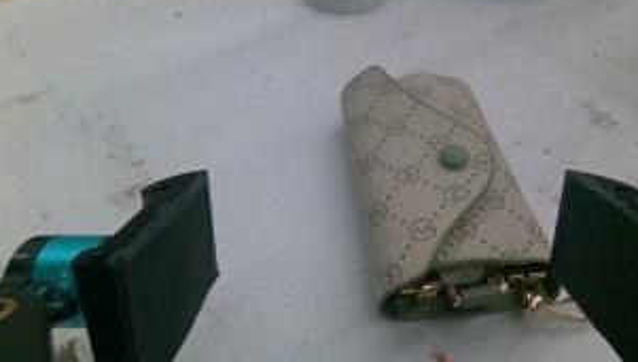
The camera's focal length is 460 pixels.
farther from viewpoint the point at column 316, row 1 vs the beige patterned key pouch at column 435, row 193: the point at column 316, row 1
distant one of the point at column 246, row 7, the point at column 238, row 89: the point at column 246, row 7
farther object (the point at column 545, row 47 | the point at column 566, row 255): the point at column 545, row 47
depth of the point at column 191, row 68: 26.2 cm
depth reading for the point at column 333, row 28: 29.3 cm
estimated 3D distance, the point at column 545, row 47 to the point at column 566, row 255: 22.4 cm
